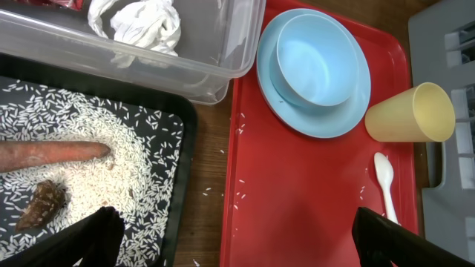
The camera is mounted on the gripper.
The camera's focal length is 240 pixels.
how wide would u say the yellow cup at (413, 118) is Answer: 2.7 inches
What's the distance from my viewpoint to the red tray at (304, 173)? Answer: 12.6 inches
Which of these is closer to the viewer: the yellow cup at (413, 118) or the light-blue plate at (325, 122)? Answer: the yellow cup
